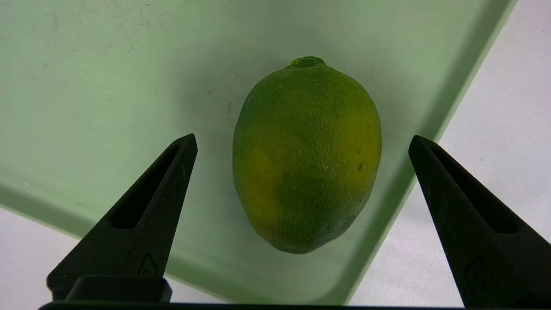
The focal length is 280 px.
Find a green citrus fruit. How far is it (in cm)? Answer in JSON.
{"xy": [306, 155], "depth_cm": 9.6}
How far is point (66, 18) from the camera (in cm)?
15.8
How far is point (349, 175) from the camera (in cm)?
10.0
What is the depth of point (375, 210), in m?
0.16
